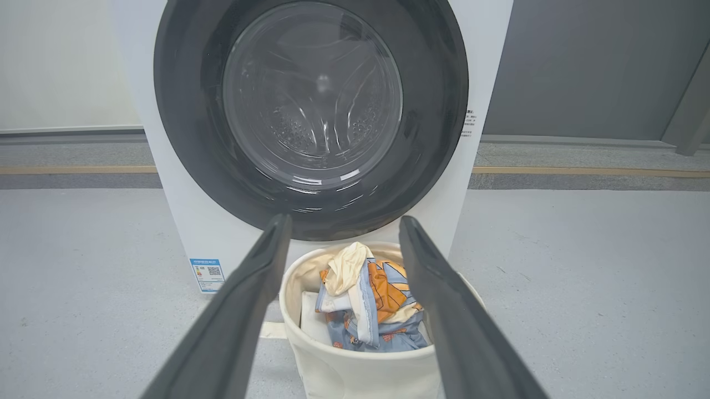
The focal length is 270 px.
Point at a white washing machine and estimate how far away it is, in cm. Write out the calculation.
Location: (312, 100)
Edge pixels: (150, 146), (477, 146)
Size in pixels = 477 - 150 = 327 px
Physical size ≈ 63.4 cm
Depth = focal length × physical size / size in pixels = 270 × 63.4 / 327 = 52.3 cm
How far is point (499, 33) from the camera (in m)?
0.434
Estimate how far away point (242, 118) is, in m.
0.517
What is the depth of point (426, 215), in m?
0.614
